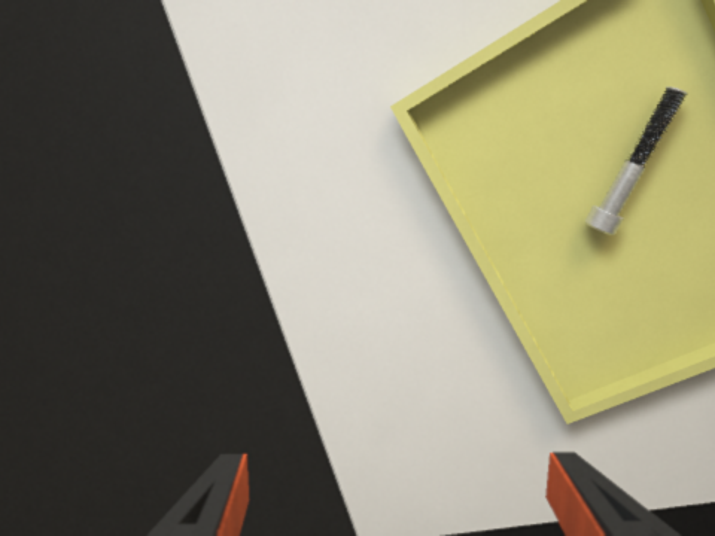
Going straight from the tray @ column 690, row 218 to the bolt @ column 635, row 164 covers 3.5 centimeters.
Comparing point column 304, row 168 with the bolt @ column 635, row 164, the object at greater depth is point column 304, row 168.
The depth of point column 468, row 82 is 21.9 centimeters.
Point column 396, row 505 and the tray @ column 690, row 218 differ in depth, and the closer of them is the tray @ column 690, row 218.
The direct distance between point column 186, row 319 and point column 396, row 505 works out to 113.3 centimeters.
